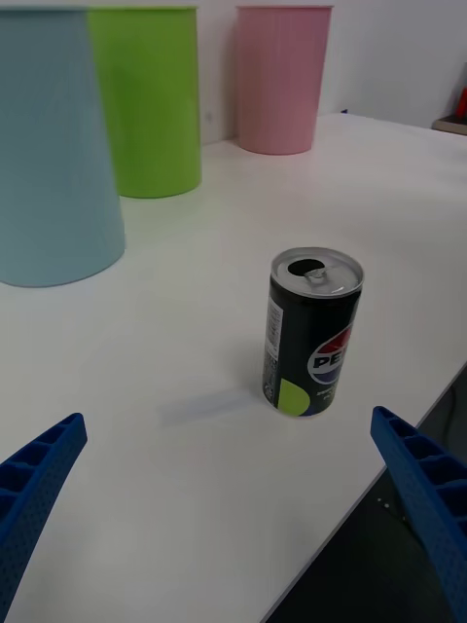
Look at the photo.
How broad is the small aluminum can at 311,333?
a: 5.0 cm
b: 0.7 cm
c: 1.3 cm
d: 2.6 cm
Answer: a
Give me the depth of the lime green bin at 148,98.
a: 27.4 cm
b: 47.7 cm
c: 15.8 cm
Answer: b
how long is the small aluminum can at 311,333
a: 18.3 cm
b: 7.1 cm
c: 4.5 cm
d: 11.4 cm
Answer: d
